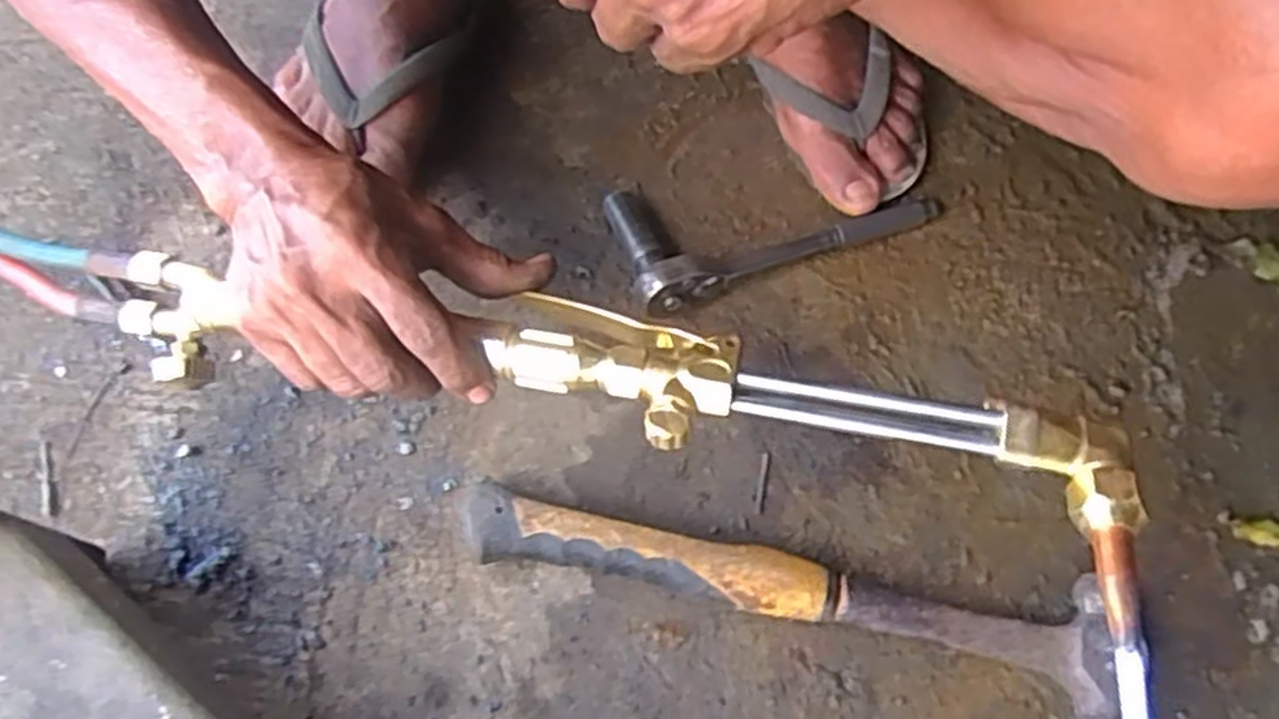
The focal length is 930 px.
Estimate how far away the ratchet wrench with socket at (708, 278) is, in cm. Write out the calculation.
Edges: (603, 206), (942, 212)
True size ≈ 20.3 cm
Apparent size = √((942 - 603)² + (212 - 206)²) = 339 px
Distance from the camera = focal length · true size / apparent size = 930 · 20.3 / 339 = 55.7 cm
